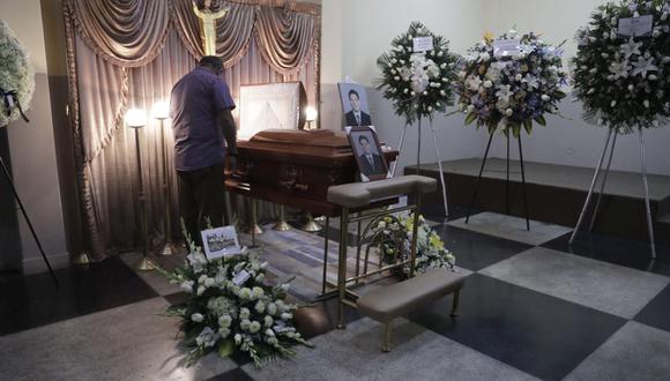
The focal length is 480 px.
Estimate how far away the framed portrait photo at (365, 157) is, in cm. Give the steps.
Endpoints: (359, 126), (377, 180)
Real span ≈ 32.3 cm
Span in the image = √((377 − 359)² + (180 − 126)²) = 57 px
Distance = focal length × real span / span in the image = 480 × 32.3 / 57 = 272.0 cm
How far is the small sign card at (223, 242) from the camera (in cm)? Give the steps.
Endpoints: (202, 245), (238, 238)
Real span ≈ 18.1 cm
Span in the image = √((238 − 202)² + (245 − 238)²) = 37 px
Distance = focal length × real span / span in the image = 480 × 18.1 / 37 = 234.8 cm
